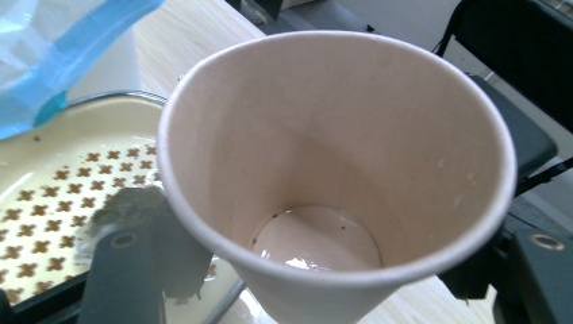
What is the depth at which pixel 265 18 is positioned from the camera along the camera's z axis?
1718 mm

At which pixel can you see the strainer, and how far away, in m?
(54,196), 0.162 m

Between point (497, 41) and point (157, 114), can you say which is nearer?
point (157, 114)

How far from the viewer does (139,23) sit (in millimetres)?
429

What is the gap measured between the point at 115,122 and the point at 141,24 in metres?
0.32

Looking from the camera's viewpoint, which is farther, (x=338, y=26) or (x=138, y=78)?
(x=338, y=26)

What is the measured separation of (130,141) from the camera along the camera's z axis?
7.46 inches

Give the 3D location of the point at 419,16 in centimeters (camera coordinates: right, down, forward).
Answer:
(61.2, -66.4, 133.8)

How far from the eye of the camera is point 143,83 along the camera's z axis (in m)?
0.36

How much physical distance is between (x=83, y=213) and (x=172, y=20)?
1.267 ft

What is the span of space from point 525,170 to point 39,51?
40.90 inches

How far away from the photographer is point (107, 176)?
6.85 inches

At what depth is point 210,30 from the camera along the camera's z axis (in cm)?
45.8

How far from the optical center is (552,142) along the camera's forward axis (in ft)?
2.97

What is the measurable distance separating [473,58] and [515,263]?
144.4 cm

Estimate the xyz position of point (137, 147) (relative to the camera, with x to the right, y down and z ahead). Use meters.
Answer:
(-0.096, -0.009, 0.190)

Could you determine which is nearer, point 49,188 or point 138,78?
point 49,188

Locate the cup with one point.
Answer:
(338, 182)

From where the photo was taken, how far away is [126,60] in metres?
0.25
